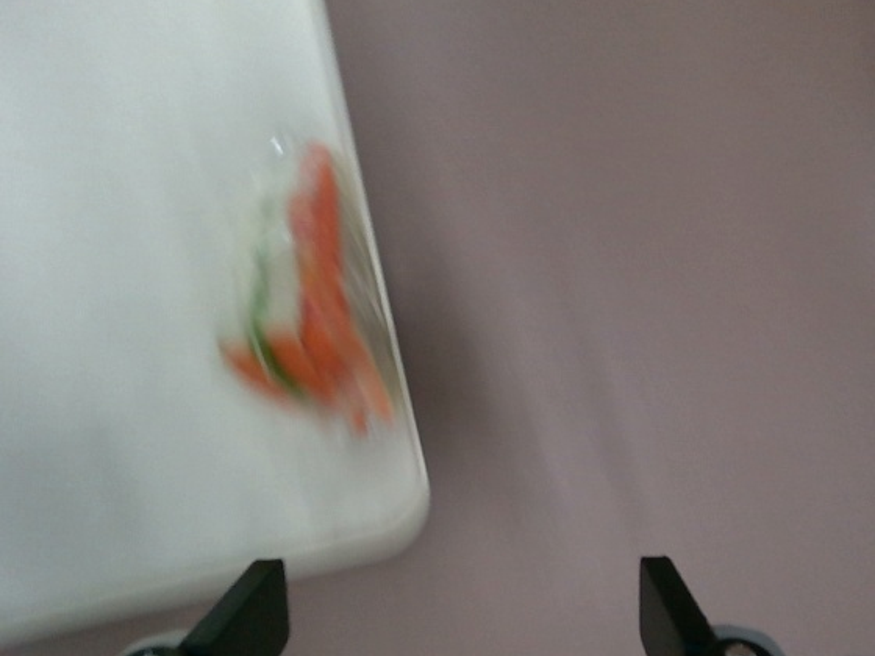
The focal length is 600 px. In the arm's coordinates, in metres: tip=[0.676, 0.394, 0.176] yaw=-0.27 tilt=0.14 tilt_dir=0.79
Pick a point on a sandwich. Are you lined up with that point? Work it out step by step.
Sandwich: at (305, 294)
Spot straight below the gripper: (470, 449)
Gap right in the image ≈ -0.077 m
Gap up in the image ≈ 0.083 m
Image right, in the arm's axes = (cos(yaw), sin(yaw)) = (cos(-0.27), sin(-0.27)) = (0.964, -0.267)
Image up, in the arm's axes = (-sin(yaw), cos(yaw)) = (0.267, 0.964)
Move = gap right × image right + gap up × image up = -0.077 × (0.964, -0.267) + 0.083 × (0.267, 0.964) = (-0.052, 0.101) m
Goal = tip + move = (0.676, 0.394) + (-0.052, 0.101) = (0.624, 0.495) m
Distance to move = √((-0.052)² + 0.101²) = 0.114 m
Lined up (within 0.02 m)? 0.114 ≥ 0.02, so no
